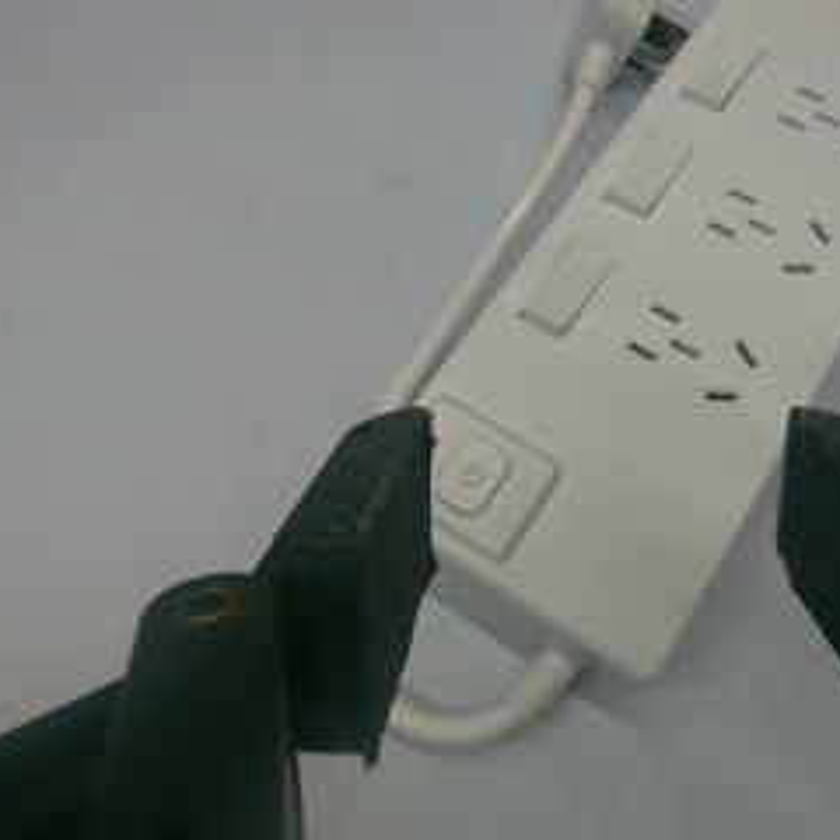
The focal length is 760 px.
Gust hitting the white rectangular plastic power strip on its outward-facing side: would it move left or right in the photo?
left

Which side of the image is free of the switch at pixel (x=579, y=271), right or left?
left

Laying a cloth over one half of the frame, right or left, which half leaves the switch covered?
right

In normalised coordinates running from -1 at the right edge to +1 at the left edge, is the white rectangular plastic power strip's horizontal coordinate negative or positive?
negative

